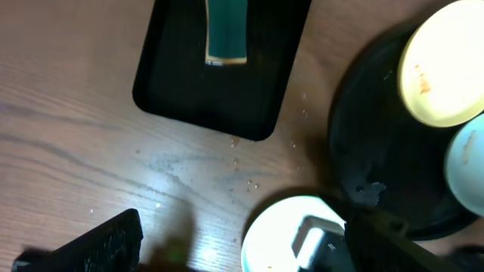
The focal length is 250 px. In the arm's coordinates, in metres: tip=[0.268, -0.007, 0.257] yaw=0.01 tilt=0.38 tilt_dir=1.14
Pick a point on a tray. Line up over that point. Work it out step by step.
Tray: at (224, 98)
Spot straight below the gripper: (211, 138)
Offset right in the image ≈ 0.018 m
Offset up in the image ≈ 0.058 m
Image right, in the arm's axes = (cos(yaw), sin(yaw)) = (cos(0.01), sin(0.01)) = (1.000, 0.010)
Image up, in the arm's axes = (-sin(yaw), cos(yaw)) = (-0.010, 1.000)
Move = offset right × image right + offset up × image up = 0.018 × (1.000, 0.010) + 0.058 × (-0.010, 1.000) = (0.017, 0.058) m
Target = tip + move = (0.268, -0.007) + (0.017, 0.058) = (0.285, 0.051) m
Length of the move = √(0.017² + 0.058²) = 0.060 m
Lined up already (within 0.02 m)? 0.060 ≥ 0.02, so no
